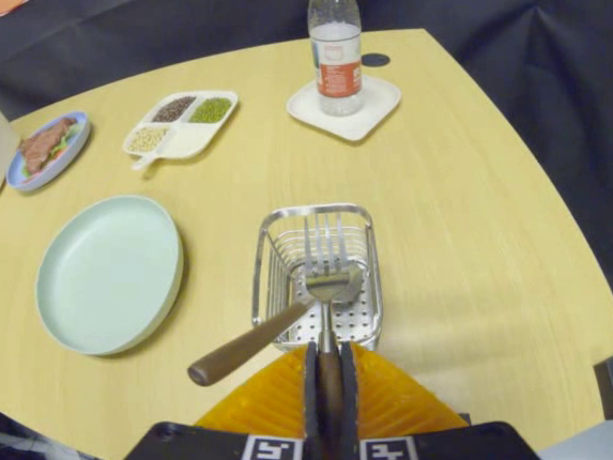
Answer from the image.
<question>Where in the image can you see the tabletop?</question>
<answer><483, 230></answer>
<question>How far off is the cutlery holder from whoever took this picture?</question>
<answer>around 27.5 centimeters</answer>
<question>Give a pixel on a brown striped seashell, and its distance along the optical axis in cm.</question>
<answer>no brown striped seashell in this image</answer>
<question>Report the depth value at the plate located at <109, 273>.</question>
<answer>around 34.2 centimeters</answer>
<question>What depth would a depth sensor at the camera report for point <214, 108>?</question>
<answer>around 47.7 centimeters</answer>
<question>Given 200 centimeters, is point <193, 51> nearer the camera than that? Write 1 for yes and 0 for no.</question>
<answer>1</answer>
